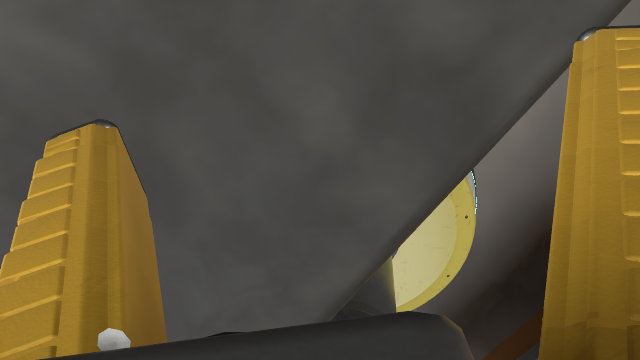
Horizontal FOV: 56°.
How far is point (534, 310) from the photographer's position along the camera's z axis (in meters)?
1.446

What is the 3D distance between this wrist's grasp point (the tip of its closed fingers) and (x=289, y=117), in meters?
0.106

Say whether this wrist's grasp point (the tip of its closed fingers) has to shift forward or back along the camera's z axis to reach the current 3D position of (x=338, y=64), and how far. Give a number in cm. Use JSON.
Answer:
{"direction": "forward", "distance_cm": 8.9}

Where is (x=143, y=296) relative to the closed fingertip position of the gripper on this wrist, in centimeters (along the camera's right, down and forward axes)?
(-4.0, 3.9, -5.3)

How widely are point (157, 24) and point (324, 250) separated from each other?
13.6cm

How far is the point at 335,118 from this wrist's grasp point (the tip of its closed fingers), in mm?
103

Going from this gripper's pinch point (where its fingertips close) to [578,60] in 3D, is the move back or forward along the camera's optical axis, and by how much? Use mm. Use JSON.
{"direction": "back", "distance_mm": 28}

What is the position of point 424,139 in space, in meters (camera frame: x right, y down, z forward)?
(0.048, -0.018, 0.274)

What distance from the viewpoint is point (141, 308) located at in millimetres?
110

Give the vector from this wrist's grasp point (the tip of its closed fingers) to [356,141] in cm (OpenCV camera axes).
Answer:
(1.0, -0.1, 10.8)

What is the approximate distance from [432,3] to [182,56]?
10.7cm

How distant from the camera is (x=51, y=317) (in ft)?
0.307

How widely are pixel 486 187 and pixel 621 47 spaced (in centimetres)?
117.5

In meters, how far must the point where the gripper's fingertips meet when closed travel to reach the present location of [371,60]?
0.095

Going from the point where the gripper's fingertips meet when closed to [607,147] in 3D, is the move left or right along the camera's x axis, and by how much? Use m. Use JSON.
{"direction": "right", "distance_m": 0.043}

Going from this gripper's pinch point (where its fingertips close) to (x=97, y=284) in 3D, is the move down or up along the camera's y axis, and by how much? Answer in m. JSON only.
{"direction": "down", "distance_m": 0.034}

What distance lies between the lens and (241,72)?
0.859 ft

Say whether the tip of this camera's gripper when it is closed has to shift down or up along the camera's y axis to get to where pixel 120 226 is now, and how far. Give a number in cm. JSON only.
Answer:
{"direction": "down", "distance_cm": 2.6}

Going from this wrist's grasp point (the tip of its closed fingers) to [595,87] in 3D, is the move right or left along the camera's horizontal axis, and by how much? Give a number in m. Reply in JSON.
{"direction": "right", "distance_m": 0.050}

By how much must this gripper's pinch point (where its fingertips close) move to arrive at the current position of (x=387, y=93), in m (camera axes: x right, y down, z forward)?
(0.023, -0.021, 0.095)
